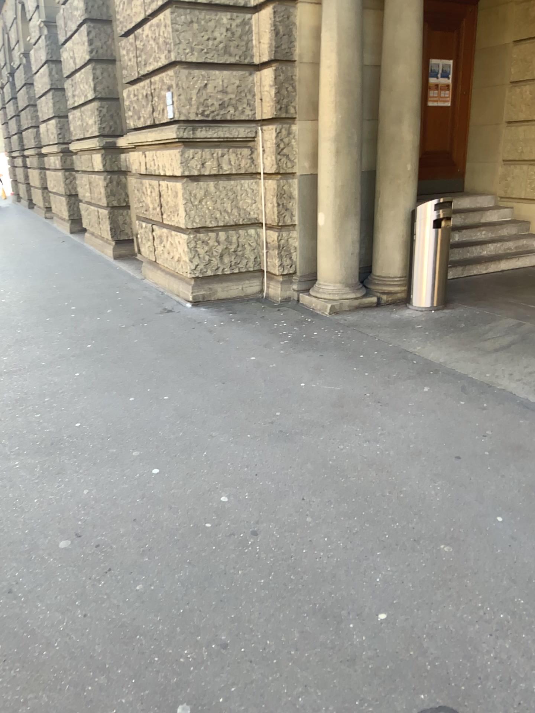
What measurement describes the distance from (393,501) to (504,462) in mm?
699

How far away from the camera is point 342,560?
2307 mm

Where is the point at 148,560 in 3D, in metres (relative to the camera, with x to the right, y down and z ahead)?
(-0.47, 0.83, 2.32)

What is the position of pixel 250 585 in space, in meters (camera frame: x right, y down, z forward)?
(-0.06, 0.88, 2.18)

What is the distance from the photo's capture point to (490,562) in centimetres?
227

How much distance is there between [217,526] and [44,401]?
6.14 ft

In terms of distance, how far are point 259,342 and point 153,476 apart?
7.11 ft

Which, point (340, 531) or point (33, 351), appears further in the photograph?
point (33, 351)

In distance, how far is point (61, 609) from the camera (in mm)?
2066

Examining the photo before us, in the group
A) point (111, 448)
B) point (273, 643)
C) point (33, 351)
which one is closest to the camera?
point (273, 643)

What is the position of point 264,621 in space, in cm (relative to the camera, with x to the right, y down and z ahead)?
(-1, 93, 201)

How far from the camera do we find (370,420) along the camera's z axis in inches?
137

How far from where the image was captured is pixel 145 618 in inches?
79.8

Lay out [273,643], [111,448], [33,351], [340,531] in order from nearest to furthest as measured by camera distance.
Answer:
[273,643]
[340,531]
[111,448]
[33,351]

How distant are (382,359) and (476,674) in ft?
9.14

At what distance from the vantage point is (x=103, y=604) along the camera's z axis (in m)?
2.09

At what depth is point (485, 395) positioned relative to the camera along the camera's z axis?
12.3 ft

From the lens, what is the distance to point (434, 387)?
154 inches

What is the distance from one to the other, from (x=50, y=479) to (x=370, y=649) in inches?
70.3

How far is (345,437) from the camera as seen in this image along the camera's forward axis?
130 inches

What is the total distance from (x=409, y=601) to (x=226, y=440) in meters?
1.48

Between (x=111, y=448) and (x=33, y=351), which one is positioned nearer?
(x=111, y=448)

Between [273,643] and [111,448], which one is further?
[111,448]
